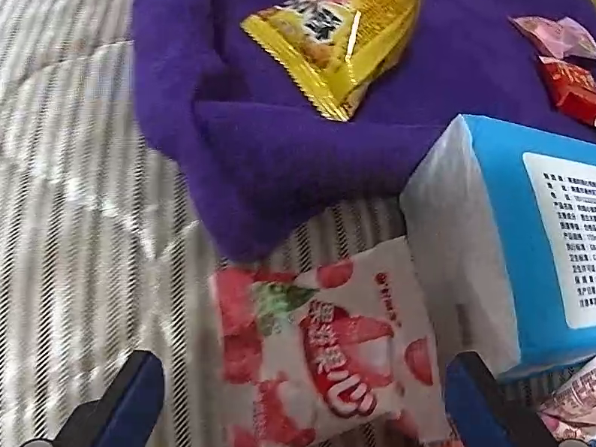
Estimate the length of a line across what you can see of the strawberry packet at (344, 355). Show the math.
Physical span ≈ 7.0 cm
Edge pixels: (222, 376), (433, 340)
Span in pixels = √((433 − 222)² + (376 − 340)²) = 214 px
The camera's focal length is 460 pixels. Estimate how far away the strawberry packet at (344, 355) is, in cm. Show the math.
Depth = focal length × physical span / span in pixels = 460 × 7.0 / 214 = 15.0 cm
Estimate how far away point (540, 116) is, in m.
0.258
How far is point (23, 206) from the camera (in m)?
0.152
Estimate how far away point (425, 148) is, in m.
0.171
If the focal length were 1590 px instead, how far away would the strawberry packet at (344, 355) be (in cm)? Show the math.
Depth = focal length × physical span / span in pixels = 1590 × 7.0 / 214 = 52.0 cm
